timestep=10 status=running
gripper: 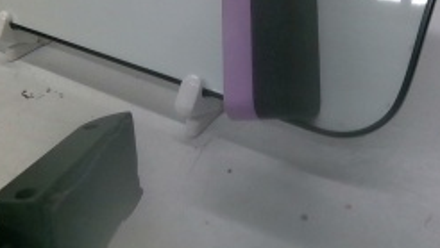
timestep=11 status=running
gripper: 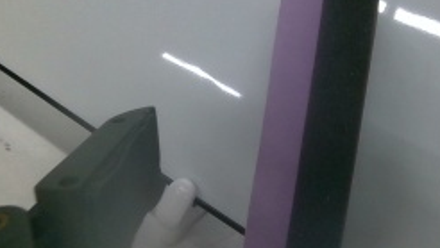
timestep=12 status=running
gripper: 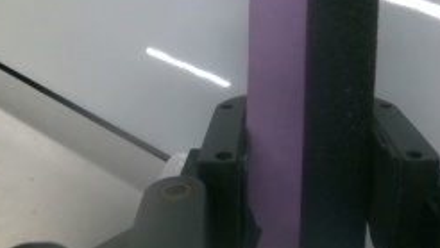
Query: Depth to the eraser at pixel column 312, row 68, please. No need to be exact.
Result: 69 mm
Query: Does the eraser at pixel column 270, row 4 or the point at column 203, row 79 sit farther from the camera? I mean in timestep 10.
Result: The point at column 203, row 79
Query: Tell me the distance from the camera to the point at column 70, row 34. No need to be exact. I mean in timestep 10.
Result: 259 mm
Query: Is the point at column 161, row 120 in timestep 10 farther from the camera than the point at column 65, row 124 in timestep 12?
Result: Yes
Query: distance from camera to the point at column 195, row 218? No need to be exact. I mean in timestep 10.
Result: 186 mm
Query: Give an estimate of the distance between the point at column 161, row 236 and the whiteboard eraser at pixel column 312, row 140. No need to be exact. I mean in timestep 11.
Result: 108 mm
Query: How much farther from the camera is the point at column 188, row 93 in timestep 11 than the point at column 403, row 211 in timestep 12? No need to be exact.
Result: 103 mm
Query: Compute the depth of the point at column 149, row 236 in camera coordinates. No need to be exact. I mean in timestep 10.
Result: 182 mm
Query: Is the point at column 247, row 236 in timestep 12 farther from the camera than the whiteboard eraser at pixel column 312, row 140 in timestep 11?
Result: No
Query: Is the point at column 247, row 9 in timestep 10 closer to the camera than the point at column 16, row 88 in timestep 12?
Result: Yes
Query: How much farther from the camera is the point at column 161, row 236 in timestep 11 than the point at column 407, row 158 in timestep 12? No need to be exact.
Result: 121 mm
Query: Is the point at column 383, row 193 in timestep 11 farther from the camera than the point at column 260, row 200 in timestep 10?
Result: No
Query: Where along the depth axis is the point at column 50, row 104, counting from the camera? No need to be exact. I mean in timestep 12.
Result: 214 mm
